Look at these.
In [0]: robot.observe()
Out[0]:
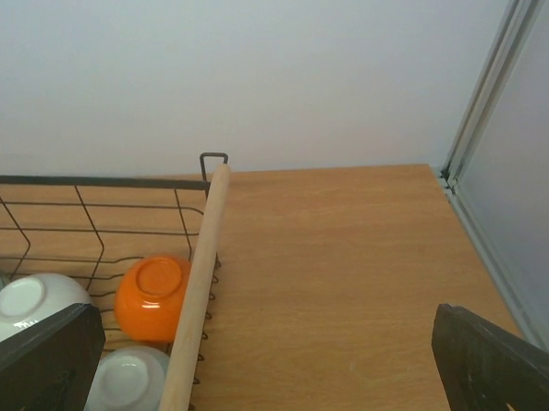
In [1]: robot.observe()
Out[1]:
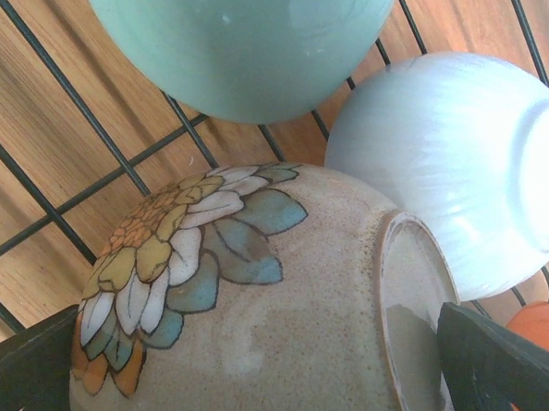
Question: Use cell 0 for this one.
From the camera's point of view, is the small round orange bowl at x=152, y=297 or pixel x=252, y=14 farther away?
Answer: pixel x=252, y=14

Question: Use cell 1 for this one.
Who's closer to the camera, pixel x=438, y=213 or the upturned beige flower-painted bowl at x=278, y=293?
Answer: upturned beige flower-painted bowl at x=278, y=293

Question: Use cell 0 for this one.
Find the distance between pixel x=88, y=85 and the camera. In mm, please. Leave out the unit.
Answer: 547

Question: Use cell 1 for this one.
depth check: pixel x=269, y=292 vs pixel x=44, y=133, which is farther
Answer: pixel x=44, y=133

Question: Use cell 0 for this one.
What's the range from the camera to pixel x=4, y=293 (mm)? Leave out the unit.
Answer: 416

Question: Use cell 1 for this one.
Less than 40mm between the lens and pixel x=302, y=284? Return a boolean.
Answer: false

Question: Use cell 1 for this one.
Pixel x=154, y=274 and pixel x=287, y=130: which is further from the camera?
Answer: pixel x=287, y=130

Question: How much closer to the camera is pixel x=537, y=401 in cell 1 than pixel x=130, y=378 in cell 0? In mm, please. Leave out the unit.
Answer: 286

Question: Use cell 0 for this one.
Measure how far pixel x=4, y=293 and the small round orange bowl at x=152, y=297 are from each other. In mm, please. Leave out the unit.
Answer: 180

